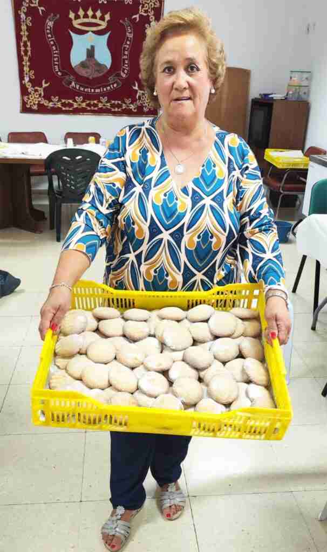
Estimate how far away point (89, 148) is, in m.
4.164
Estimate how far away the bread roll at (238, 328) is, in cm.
108.3
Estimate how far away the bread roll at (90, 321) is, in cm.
109.0
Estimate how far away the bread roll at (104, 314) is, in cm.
110.6
